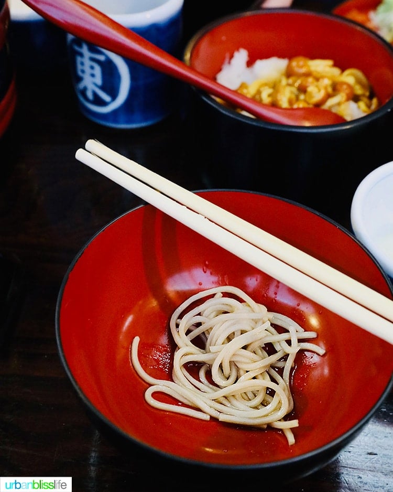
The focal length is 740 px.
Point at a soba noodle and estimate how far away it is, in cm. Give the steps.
Pixel: (230, 361)
Edge pixels: (132, 342), (323, 353)
Size in pixels = √((323 - 132)² + (353 - 342)²) = 191 px
True size ≈ 7.2 cm
Distance = focal length · true size / size in pixels = 740 · 7.2 / 191 = 27.9 cm
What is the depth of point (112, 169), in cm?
28.3
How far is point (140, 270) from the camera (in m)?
0.295
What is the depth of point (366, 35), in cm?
35.7
